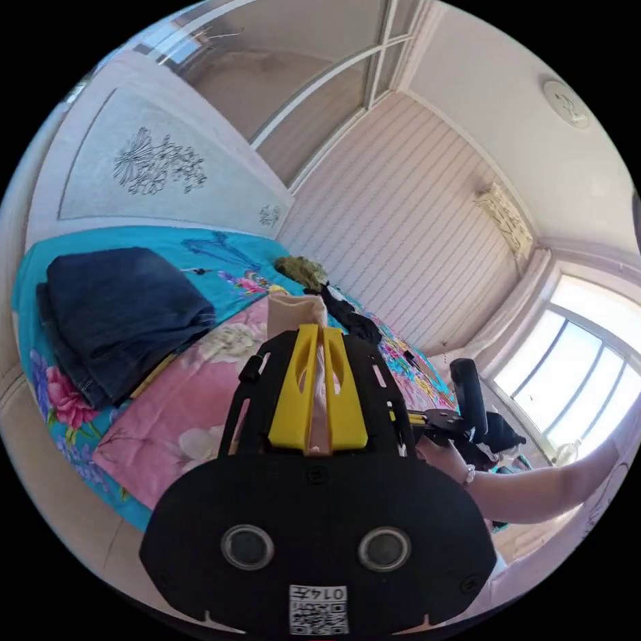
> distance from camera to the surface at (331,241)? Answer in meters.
2.09 m
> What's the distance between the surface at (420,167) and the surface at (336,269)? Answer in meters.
1.64 m
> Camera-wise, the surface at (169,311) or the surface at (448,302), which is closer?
the surface at (169,311)
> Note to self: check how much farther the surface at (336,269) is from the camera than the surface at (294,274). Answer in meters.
0.86 m
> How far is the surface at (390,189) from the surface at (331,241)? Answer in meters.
0.93 m
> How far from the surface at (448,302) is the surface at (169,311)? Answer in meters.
2.73 m
